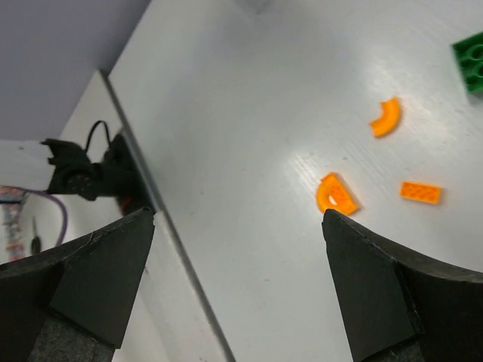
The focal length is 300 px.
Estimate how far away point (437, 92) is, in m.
0.276
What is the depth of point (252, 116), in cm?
40.6
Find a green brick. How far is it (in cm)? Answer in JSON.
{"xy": [469, 49], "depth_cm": 24.9}
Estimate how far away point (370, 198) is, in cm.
30.6
